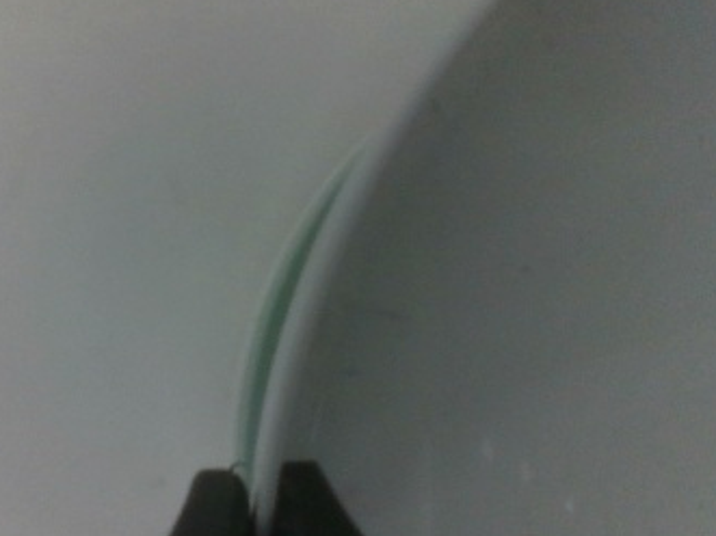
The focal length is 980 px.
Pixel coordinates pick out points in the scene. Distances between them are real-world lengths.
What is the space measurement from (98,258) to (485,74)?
4.62 inches

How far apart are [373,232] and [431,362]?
0.020 m

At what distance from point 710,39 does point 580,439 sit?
0.199 feet

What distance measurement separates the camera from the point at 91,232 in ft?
0.735

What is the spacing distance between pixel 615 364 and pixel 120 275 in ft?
0.398

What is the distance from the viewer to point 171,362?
0.755ft

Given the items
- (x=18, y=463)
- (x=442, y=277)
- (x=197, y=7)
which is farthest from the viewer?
(x=197, y=7)

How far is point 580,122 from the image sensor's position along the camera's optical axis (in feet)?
0.475

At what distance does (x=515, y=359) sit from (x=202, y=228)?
0.112 metres

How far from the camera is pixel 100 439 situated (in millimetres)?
222

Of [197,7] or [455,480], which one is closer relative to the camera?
[455,480]

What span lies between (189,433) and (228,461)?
1.2 centimetres

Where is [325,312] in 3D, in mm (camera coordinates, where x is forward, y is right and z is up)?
(151, -5, -7)

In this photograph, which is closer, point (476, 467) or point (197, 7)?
point (476, 467)

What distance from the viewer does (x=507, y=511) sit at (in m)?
0.145

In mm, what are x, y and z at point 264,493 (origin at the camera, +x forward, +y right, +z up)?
(124, -12, -29)

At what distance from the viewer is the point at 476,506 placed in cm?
14.3

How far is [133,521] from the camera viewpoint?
0.224 metres

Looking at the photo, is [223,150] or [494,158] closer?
[494,158]

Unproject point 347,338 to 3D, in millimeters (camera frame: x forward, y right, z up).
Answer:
(136, -1, -10)

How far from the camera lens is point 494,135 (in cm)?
14.1

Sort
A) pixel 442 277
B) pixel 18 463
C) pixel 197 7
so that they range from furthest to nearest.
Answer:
pixel 197 7, pixel 18 463, pixel 442 277

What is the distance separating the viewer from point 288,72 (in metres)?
0.248
